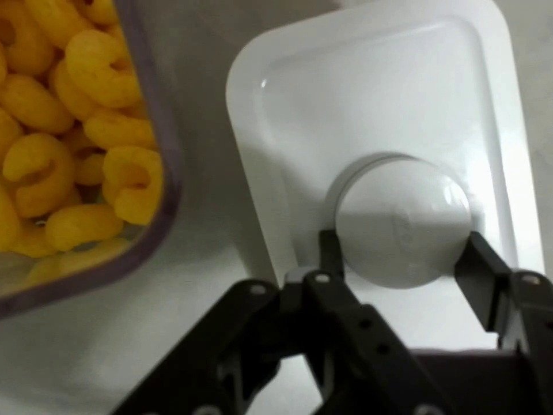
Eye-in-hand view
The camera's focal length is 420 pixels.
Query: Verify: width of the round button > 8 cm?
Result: No
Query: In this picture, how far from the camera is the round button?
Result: About 15.7 cm
